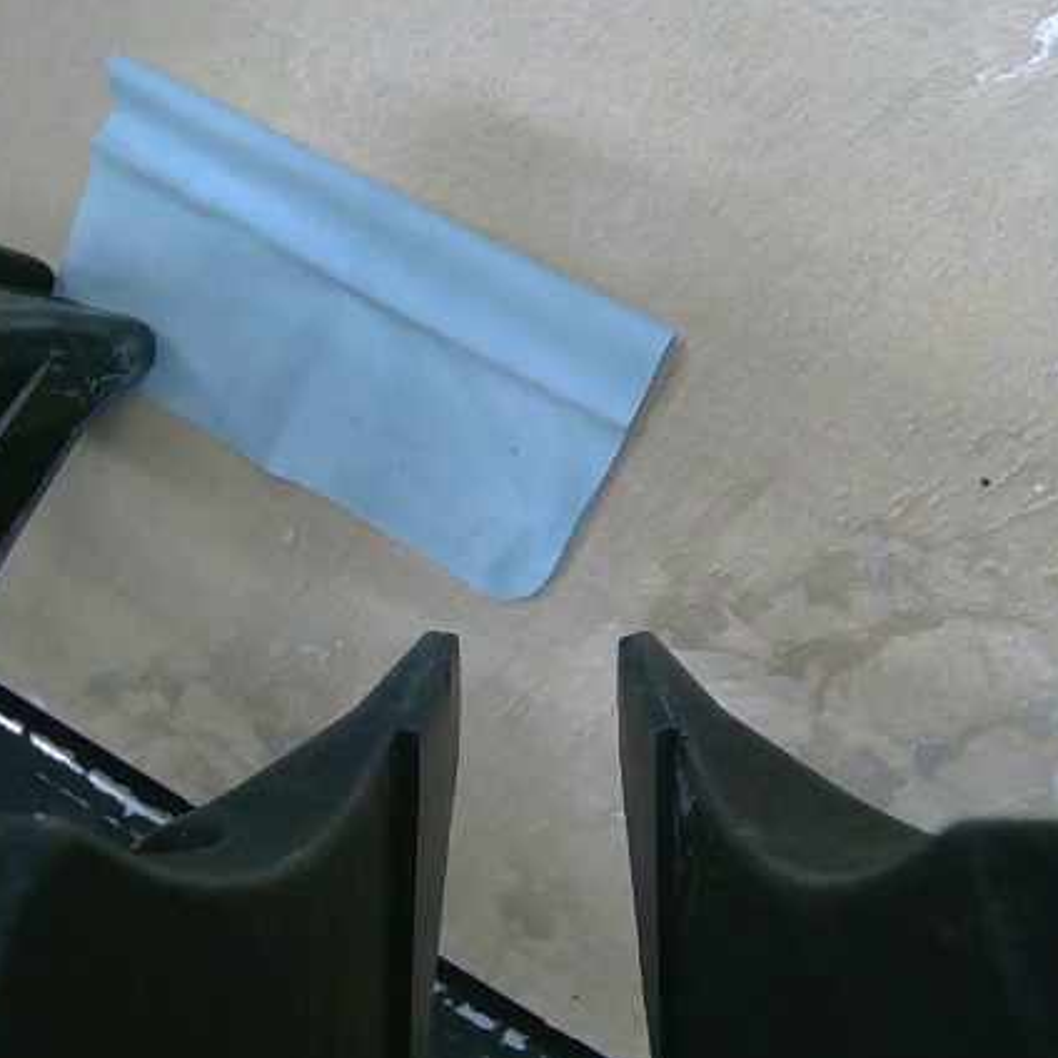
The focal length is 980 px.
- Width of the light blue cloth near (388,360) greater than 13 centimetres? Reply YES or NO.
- NO
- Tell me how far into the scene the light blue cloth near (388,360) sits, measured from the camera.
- 20.9 centimetres
